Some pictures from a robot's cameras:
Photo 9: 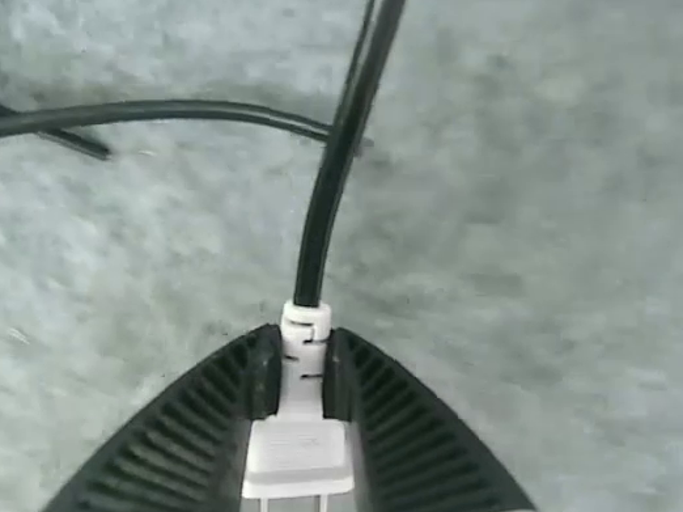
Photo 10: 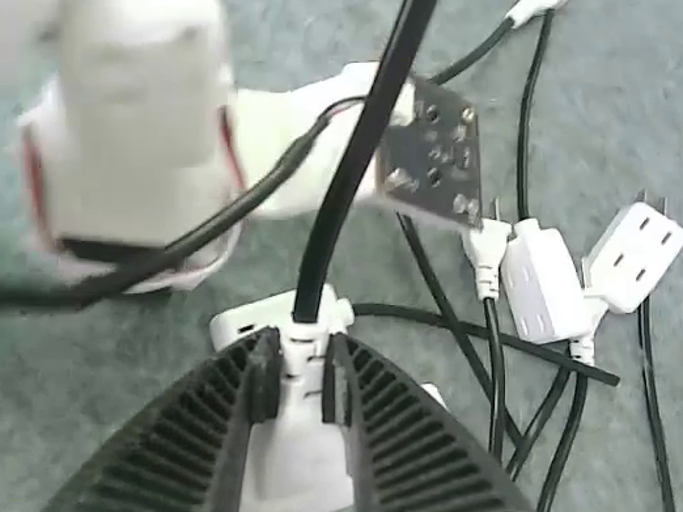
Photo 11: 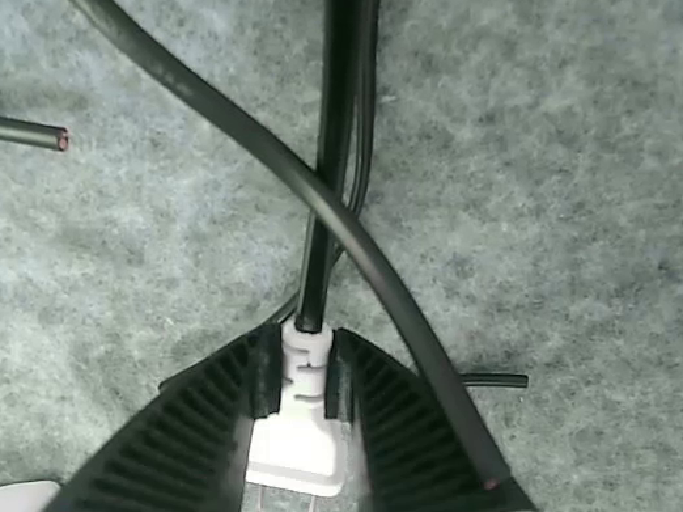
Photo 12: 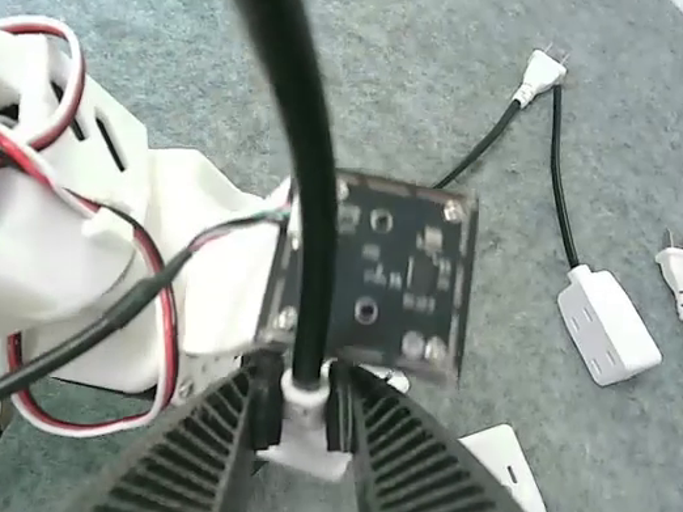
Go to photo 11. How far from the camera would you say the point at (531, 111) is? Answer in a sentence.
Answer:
The point at (531, 111) is at a depth of 0.133 metres.
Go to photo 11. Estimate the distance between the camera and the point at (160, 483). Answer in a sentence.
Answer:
The point at (160, 483) is at a depth of 0.086 metres.
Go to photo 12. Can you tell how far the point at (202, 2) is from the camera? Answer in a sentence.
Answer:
Along the camera's viewing axis, the point at (202, 2) is 0.331 metres out.
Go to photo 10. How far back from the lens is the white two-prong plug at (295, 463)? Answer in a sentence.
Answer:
Along the camera's viewing axis, the white two-prong plug at (295, 463) is 0.128 metres out.
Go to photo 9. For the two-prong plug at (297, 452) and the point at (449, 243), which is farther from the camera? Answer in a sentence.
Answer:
Ranking the two-prong plug at (297, 452) and the point at (449, 243) by depth, the farther comes out as the point at (449, 243).
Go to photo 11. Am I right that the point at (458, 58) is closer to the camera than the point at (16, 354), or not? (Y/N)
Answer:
Y
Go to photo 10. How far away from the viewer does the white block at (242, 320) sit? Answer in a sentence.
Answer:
The range from the camera to the white block at (242, 320) is 0.228 metres.
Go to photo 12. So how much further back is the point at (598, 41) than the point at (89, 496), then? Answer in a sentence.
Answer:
The camera's distance to the point at (598, 41) is greater than its distance to the point at (89, 496) by 0.297 metres.
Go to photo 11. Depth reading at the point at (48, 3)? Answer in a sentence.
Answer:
The depth at the point at (48, 3) is 0.135 metres.
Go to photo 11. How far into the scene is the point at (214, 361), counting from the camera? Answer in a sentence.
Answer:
The distance between the lens and the point at (214, 361) is 0.113 metres.
